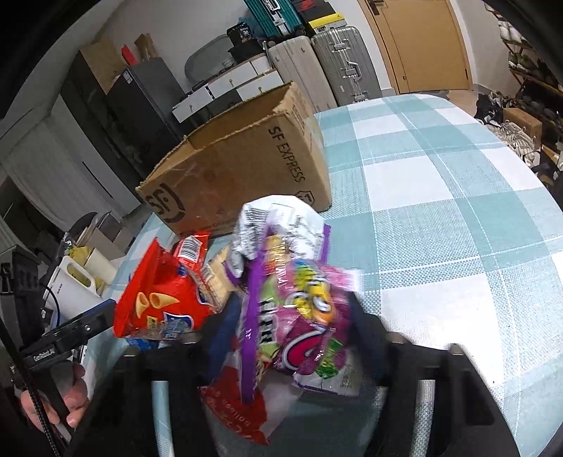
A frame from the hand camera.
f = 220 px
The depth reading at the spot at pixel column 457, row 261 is 0.113 m.
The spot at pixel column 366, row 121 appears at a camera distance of 0.295 m.
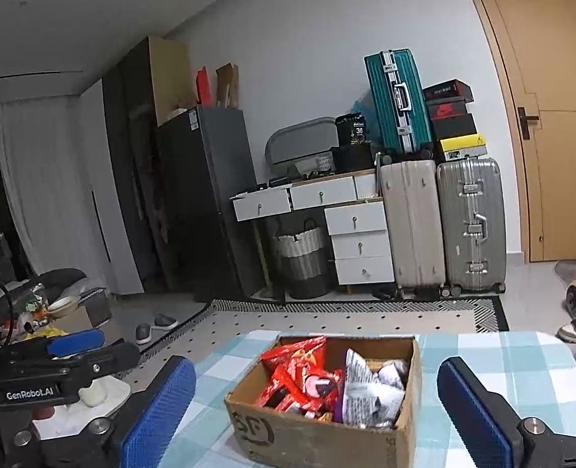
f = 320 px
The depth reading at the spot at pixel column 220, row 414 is 0.425 m.
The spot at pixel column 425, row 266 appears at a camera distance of 1.614 m.
